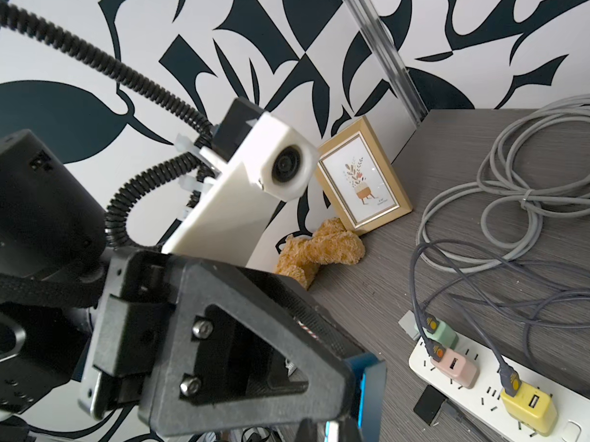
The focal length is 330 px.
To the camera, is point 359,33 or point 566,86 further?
point 359,33

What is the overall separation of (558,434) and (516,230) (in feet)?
0.853

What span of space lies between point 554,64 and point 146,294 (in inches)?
25.53

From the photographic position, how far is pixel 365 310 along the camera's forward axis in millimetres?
580

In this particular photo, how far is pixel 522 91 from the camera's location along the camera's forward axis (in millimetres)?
570

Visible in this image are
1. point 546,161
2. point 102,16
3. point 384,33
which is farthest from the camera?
point 384,33

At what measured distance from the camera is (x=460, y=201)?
0.554 metres

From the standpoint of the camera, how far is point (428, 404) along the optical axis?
0.404 m

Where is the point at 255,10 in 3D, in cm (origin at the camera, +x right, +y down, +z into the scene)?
(-6.6, -35.0, 62.8)

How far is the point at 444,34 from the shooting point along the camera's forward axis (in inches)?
24.17

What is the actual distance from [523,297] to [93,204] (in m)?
0.472

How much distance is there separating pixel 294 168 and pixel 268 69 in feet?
1.820

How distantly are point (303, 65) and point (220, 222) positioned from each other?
0.599m

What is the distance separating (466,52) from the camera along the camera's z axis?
60.3cm

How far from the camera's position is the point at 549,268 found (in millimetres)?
392

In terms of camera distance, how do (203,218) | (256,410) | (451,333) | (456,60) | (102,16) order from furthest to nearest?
(456,60)
(102,16)
(451,333)
(203,218)
(256,410)

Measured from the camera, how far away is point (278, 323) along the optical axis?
12.0 centimetres

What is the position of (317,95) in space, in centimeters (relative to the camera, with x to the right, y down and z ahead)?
(5.2, -24.7, 71.5)

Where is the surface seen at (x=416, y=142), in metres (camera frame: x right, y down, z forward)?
(0.280, -0.165, 0.735)

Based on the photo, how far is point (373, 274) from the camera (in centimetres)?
61.0

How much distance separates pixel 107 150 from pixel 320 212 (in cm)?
42.5

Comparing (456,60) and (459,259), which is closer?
(459,259)
